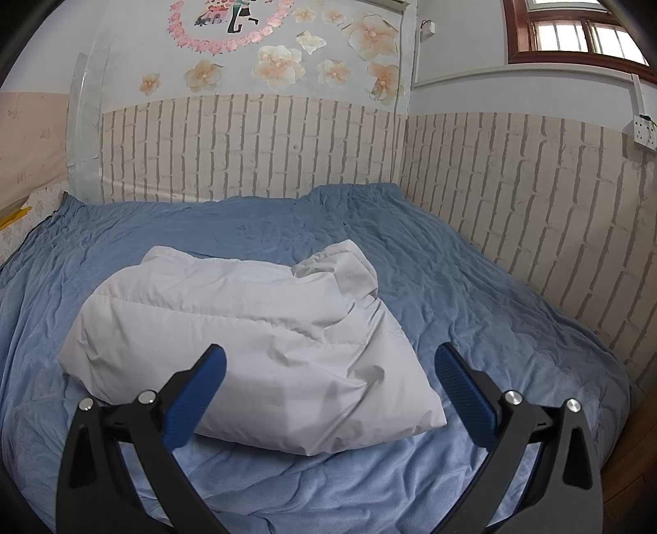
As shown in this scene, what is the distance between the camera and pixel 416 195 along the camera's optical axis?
1.256 m

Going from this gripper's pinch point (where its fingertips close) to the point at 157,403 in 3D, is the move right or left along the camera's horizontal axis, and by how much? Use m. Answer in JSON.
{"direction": "left", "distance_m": 0.057}

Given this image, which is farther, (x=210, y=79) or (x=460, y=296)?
(x=210, y=79)

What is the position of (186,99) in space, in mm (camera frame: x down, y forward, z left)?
(-866, 912, 721)

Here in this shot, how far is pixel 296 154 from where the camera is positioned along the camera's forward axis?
47.87 inches

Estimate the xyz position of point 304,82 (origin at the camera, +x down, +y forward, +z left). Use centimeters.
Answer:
(-96.2, 103.6, 12.8)

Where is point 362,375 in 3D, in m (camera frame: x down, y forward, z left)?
(0.113, 0.257, -0.036)

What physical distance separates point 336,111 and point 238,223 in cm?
80.1

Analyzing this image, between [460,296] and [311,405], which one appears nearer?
[311,405]

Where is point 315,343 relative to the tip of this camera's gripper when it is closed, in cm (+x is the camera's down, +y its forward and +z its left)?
(4.1, 13.2, 1.5)

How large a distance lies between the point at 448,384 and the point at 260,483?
242mm

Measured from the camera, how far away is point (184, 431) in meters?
0.065

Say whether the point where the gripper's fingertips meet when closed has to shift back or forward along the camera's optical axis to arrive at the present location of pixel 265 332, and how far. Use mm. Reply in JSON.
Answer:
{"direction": "forward", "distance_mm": 109}

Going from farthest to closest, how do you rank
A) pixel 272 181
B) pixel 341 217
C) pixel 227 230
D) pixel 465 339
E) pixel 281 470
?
pixel 272 181
pixel 341 217
pixel 227 230
pixel 465 339
pixel 281 470

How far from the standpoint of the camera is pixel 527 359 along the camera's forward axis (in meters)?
0.385

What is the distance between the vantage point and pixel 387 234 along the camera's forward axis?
892mm

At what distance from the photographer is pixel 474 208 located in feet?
2.881

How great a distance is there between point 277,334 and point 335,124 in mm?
1264

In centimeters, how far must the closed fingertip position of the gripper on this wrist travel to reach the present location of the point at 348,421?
14.6

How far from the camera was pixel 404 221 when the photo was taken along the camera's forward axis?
95.8 cm

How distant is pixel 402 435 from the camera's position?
21.6 centimetres

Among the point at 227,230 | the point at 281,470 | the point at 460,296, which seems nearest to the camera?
the point at 281,470

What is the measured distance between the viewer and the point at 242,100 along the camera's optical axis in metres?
1.006

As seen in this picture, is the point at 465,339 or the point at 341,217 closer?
the point at 465,339

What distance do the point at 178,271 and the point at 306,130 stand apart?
1129 mm

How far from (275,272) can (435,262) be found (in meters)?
0.586

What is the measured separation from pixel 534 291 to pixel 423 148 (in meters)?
0.895
